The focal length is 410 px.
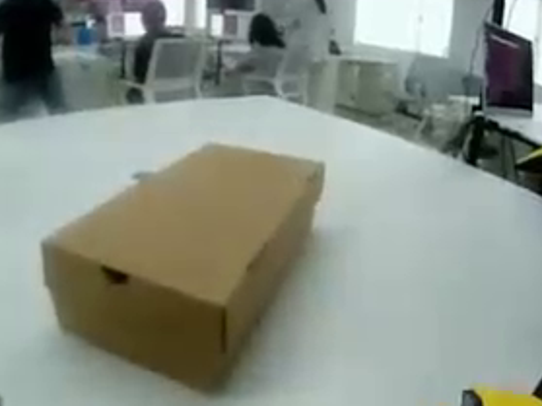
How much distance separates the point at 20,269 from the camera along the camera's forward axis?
0.383m

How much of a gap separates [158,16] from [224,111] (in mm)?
2149

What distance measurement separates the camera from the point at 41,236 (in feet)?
1.476

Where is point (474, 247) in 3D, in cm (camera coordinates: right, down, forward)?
(28.9, 6.0, 52.8)

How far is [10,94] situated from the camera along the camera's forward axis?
94.17 inches

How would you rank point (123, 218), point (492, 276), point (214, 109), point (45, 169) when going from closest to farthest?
point (123, 218), point (492, 276), point (45, 169), point (214, 109)

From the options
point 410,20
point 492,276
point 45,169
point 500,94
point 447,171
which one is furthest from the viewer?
point 410,20

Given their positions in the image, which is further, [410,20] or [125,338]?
[410,20]

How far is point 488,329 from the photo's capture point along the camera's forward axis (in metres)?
0.368

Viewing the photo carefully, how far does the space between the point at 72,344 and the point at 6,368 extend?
2.45 inches

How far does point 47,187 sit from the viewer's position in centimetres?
58.1

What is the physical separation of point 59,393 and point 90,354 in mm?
47

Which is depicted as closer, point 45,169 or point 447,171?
point 45,169

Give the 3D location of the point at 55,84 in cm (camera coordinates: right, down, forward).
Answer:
(-152.9, -87.1, 257.9)

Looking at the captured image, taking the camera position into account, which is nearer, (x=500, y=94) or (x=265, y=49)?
(x=500, y=94)

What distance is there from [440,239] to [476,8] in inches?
193.11

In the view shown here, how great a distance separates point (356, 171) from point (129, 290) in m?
0.582

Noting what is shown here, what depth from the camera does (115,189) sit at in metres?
0.594

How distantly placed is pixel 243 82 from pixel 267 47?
1.538ft

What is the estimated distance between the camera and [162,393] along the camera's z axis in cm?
27.1

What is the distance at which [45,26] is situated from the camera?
2320mm

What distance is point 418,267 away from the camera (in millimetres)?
470

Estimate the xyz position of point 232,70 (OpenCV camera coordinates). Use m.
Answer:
(-0.367, -1.306, 3.906)
